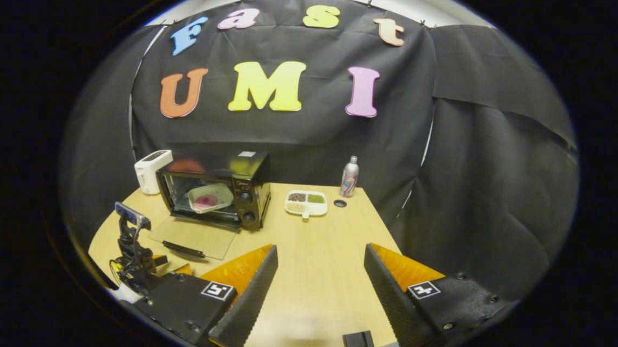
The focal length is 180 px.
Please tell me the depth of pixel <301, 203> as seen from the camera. Around 64.3 centimetres.
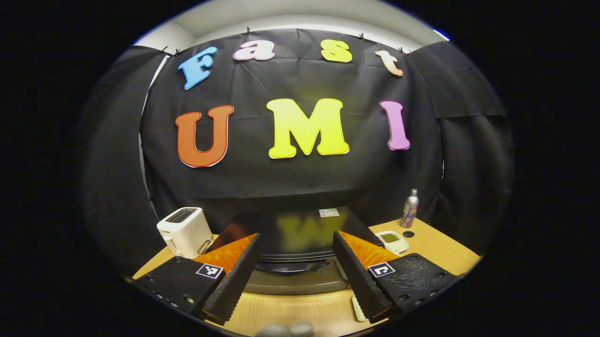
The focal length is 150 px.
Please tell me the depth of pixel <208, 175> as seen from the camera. Around 52.2 centimetres.
